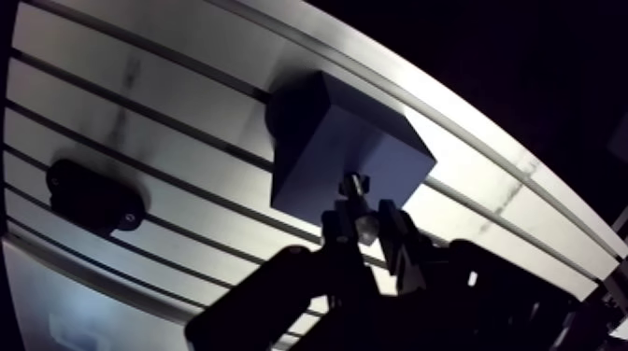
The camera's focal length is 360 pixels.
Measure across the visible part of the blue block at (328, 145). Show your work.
Physical size: about 9.4 cm
Edge pixels: (275, 158), (411, 127)
Size in the image = sqrt((411 - 275)^2 + (158 - 127)^2) = 139 px
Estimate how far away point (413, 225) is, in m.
0.152
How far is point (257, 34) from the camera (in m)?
0.227
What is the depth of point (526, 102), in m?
0.258
